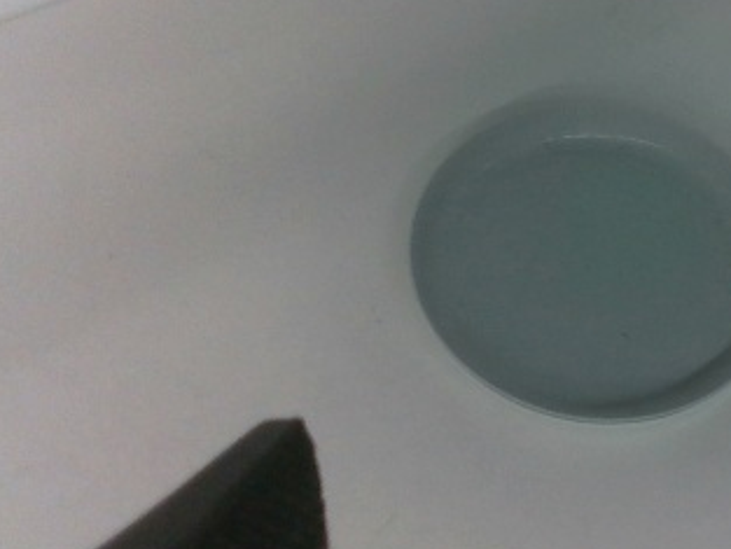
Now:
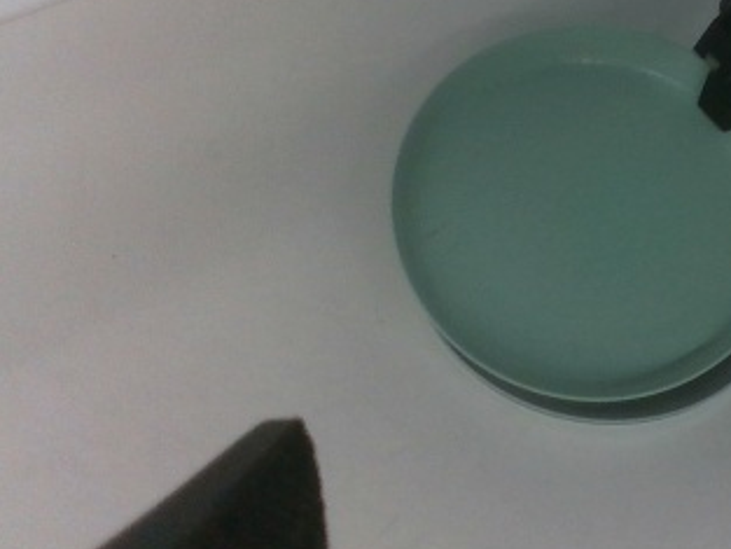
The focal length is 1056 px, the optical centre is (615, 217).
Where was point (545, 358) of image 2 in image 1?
[543, 358]
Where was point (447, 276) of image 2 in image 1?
[445, 276]
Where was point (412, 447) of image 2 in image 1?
[411, 447]
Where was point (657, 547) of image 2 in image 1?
[655, 546]
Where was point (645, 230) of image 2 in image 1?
[643, 229]
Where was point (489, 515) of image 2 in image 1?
[488, 514]
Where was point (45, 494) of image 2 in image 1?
[45, 494]
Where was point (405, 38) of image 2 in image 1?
[403, 38]
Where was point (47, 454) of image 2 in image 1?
[47, 454]
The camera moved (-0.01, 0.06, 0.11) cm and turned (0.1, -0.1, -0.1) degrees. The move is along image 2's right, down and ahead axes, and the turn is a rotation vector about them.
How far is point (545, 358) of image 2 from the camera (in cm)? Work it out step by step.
Same point in image 1: (543, 358)
Lens distortion: small
Corrected for the turn = (543, 358) rotated by (-0.1, 0.1, 0.1) degrees = (545, 360)
Shift in y = 360 - 358 = 2 px, too small to triangulate
Depth by eye: about 50.8 cm
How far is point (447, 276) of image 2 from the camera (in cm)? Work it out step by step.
Same point in image 1: (445, 276)
Lens distortion: small
Corrected for the turn = (445, 276) rotated by (-0.1, 0.1, 0.1) degrees = (447, 278)
Shift in y = 278 - 276 = 2 px, too small to triangulate
Depth by eye: about 52.9 cm
